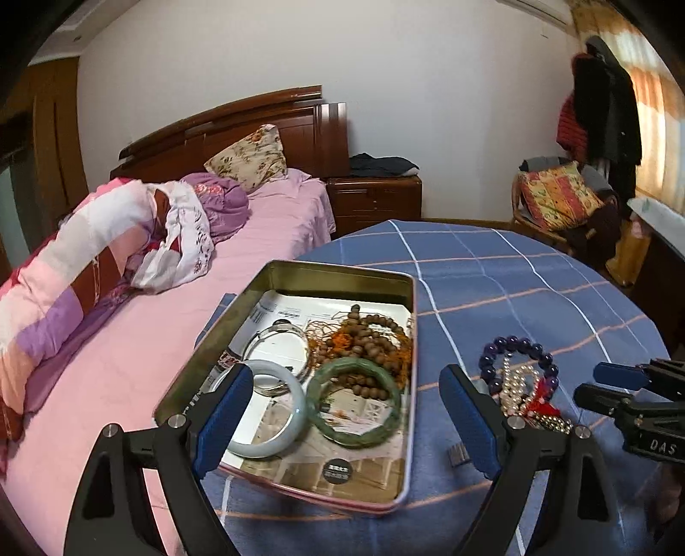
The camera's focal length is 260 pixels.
Question: Find the depth of pixel (315, 205).
Answer: 113 cm

Question: What's the as-the-crow-flies distance from pixel (478, 441) to pixel (194, 105)?
Answer: 221 cm

Question: Camera distance of pixel (342, 114)?
Answer: 128 cm

Question: camera to pixel (478, 441) distance pls
Answer: 7 cm

Question: Could you figure out which of pixel (456, 217) and pixel (322, 107) is farther away?
Answer: pixel (456, 217)

